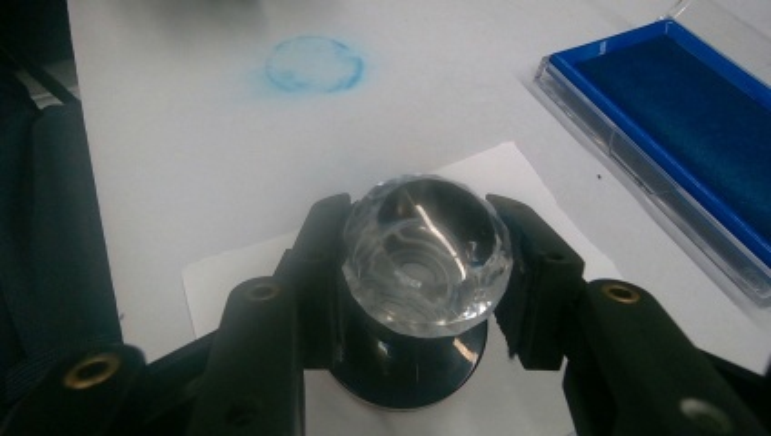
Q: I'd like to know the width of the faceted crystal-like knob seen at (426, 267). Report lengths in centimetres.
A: 3.5 centimetres
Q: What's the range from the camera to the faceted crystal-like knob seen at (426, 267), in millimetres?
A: 84 millimetres
